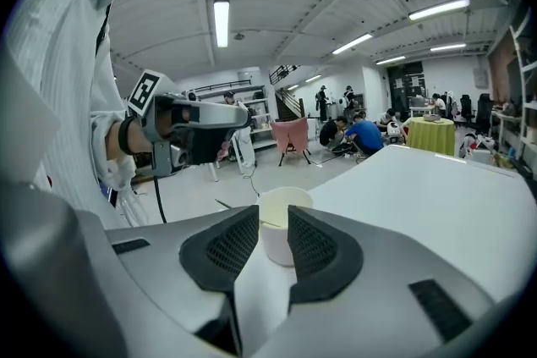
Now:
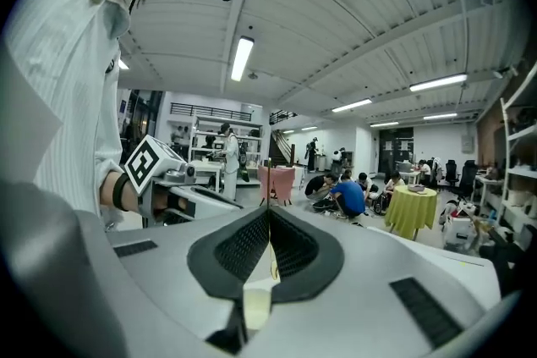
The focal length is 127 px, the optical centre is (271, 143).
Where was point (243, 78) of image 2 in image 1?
[229, 42]
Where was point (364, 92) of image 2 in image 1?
[362, 27]
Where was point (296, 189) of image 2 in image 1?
[312, 140]
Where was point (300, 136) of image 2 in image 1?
[306, 89]
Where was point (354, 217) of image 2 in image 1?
[373, 154]
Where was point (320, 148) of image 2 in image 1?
[330, 96]
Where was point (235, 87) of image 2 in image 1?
[225, 54]
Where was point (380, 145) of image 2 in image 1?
[391, 84]
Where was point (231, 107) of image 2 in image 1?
[228, 79]
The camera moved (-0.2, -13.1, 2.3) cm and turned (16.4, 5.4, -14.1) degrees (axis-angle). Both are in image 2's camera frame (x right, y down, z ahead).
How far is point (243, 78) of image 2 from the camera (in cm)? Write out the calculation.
Match in image 1: (229, 42)
Lens distortion: too large to triangulate
Depth ≈ 315.3 cm
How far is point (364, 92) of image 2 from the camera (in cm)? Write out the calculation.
Match in image 1: (362, 27)
Lens distortion: too large to triangulate
Depth ≈ 311.7 cm
